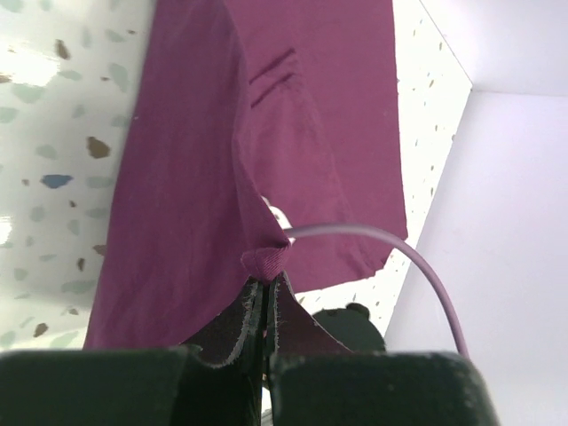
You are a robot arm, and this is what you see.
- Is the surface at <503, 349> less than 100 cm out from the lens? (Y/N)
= Y
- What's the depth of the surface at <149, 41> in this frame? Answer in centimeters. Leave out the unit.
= 27.3
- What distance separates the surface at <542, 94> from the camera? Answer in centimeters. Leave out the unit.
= 73.0
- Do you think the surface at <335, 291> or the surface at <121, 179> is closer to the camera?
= surface at <121, 179>
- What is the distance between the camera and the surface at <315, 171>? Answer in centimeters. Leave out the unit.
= 46.2
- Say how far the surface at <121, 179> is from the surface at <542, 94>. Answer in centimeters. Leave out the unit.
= 84.5
